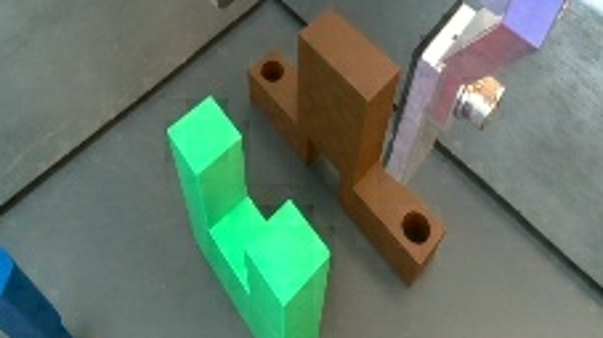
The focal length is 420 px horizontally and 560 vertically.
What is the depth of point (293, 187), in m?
0.334
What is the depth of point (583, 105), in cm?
28.8
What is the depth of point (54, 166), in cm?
34.2
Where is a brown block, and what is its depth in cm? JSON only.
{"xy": [346, 86], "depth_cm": 25.3}
